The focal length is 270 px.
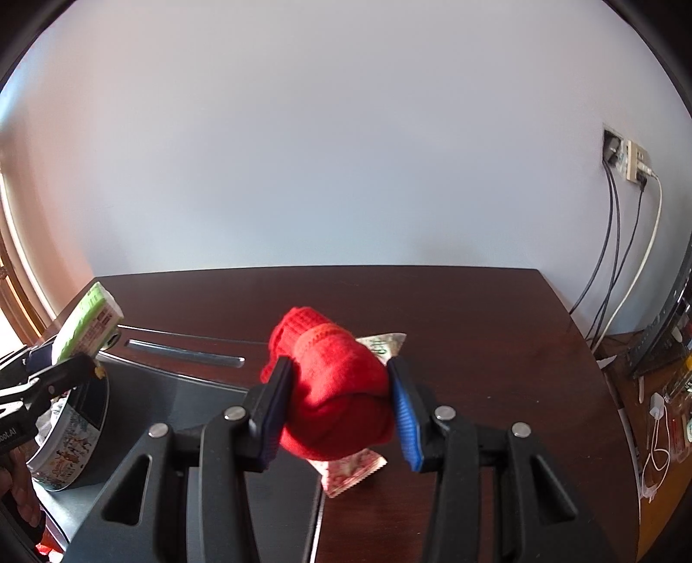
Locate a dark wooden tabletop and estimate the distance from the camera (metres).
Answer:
(475, 312), 0.337 metres

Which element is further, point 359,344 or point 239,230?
point 239,230

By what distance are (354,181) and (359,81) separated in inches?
6.22

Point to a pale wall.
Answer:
(346, 151)

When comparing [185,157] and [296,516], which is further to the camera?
[185,157]

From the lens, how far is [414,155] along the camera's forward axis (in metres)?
0.335

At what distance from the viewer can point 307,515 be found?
16.0 cm

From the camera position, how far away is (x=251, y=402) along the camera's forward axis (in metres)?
0.082

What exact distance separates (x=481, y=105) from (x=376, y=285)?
333 millimetres

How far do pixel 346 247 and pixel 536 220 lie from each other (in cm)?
34.7

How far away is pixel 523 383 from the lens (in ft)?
0.765

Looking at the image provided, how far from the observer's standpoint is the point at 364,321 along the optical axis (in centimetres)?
34.8

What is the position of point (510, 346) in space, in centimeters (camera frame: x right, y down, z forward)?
(21.9, 6.4, 28.0)

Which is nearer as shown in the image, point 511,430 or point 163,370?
point 511,430

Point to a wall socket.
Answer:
[629, 157]

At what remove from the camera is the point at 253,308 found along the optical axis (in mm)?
391

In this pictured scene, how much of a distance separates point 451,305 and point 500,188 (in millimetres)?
207

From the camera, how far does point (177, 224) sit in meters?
0.447

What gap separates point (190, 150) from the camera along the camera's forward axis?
0.354 m

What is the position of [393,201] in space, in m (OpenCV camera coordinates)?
(0.084, -0.146, 0.383)
